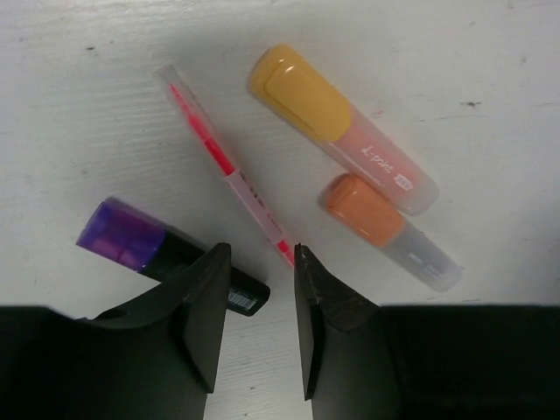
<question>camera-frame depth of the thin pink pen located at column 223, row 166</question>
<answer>16.5 cm</answer>
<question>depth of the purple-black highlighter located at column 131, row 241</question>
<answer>16.0 cm</answer>
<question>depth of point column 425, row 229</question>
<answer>21.2 cm</answer>
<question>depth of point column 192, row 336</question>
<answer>9.0 cm</answer>
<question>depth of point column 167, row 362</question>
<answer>7.1 cm</answer>
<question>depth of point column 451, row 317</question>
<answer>3.3 cm</answer>
